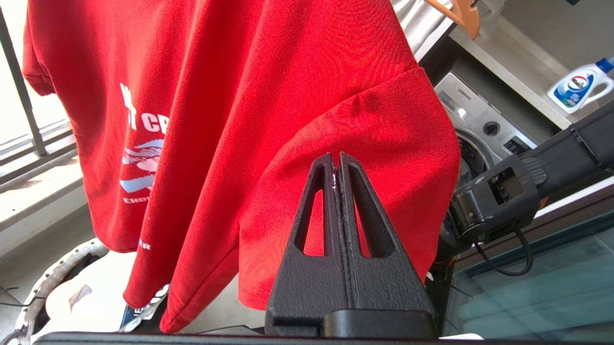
Q1. Quick one: depth of the surface at (564, 26)?
A1. 152.7 cm.

Q2. Estimate the distance between the camera and the surface at (518, 144).
A2. 132.4 cm.

Q3. How far off is the surface at (548, 155) from whoever took this picture?
A3. 29.1 cm.

Q4. I'd like the distance from the camera to the surface at (62, 165).
A4. 104.0 cm.

